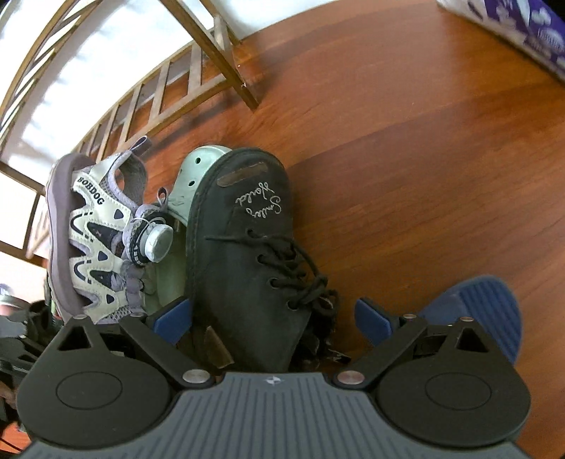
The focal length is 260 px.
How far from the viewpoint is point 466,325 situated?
0.226 feet

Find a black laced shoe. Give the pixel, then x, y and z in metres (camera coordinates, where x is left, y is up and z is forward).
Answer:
(254, 254), at (0.010, -0.010, 0.136)

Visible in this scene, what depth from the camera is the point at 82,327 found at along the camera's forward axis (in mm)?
67

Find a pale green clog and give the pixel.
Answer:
(190, 184)

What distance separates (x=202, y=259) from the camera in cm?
13.0

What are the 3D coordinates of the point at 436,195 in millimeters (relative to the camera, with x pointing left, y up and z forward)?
(-123, 30, 172)

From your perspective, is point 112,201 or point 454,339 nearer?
point 454,339

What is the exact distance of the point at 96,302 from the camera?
14.1cm

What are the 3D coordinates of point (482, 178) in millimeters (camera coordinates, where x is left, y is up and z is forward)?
(-165, 45, 157)

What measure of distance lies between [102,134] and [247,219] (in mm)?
489

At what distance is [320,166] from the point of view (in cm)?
22.4

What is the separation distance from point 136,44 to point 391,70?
17.05 inches

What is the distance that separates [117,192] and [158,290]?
0.304ft

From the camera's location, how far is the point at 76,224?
5.92 inches

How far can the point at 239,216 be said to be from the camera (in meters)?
0.14

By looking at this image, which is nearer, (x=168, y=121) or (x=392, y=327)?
(x=392, y=327)

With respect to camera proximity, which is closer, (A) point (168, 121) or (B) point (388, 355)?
(B) point (388, 355)

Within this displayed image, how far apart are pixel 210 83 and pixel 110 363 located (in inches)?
11.61

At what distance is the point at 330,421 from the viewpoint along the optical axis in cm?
4.1
